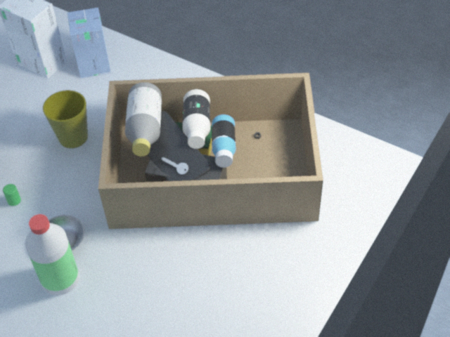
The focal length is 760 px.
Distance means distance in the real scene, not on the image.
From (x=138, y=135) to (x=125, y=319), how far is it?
31.4cm

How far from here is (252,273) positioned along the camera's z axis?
130.5 cm

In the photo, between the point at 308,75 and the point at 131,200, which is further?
the point at 308,75

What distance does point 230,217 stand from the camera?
1.352m

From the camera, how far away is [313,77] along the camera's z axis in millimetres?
2833

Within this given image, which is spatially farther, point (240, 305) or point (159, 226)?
point (159, 226)

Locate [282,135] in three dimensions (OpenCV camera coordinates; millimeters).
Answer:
(113, -65, 1497)

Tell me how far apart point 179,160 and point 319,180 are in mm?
256

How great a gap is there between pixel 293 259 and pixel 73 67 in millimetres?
670

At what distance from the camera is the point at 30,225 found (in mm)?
1174

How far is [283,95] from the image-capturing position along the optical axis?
4.822 feet

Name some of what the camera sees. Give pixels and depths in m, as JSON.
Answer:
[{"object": "box", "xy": [34, 35], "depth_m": 1.531}]

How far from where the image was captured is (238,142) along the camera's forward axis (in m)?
1.490

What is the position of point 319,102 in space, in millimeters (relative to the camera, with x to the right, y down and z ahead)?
(343, -238, 2750)

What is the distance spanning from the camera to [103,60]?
5.239 ft

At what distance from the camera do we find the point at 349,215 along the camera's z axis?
137.4cm

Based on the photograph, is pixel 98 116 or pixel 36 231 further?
pixel 98 116

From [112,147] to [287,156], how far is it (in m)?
0.337
